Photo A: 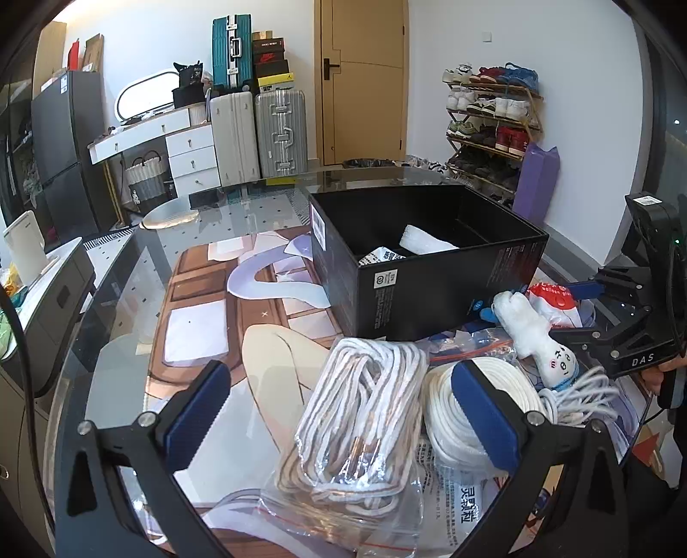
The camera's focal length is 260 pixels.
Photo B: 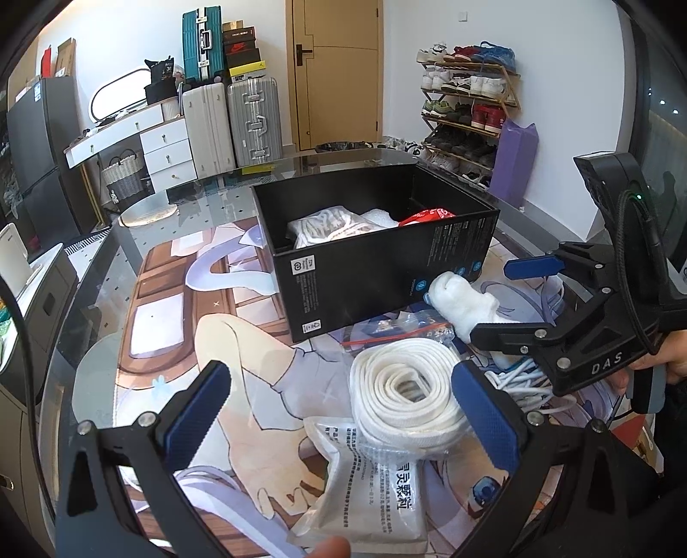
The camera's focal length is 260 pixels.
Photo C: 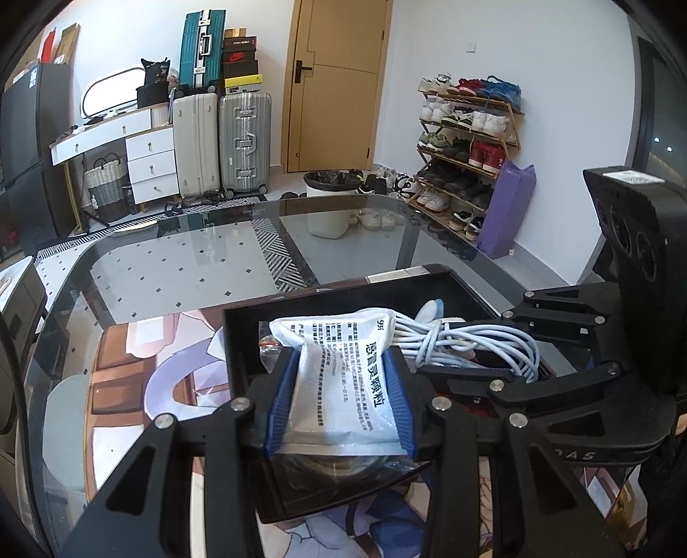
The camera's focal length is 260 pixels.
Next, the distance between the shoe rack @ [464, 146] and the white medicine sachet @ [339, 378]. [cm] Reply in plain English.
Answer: They're about 170.1 centimetres apart.
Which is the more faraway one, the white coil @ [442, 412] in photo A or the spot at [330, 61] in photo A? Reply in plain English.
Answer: That's the spot at [330, 61] in photo A.
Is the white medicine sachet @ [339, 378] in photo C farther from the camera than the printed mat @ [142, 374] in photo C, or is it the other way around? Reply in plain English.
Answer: The printed mat is farther.
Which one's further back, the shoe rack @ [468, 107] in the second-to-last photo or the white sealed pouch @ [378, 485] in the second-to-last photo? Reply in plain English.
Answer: It would be the shoe rack.
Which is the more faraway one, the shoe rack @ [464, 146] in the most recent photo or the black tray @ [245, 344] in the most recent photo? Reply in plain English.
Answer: It's the shoe rack.
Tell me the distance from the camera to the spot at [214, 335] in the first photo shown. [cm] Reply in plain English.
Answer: It's 18.4 centimetres away.
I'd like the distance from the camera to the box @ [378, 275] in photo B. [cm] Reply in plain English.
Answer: About 16.7 centimetres.
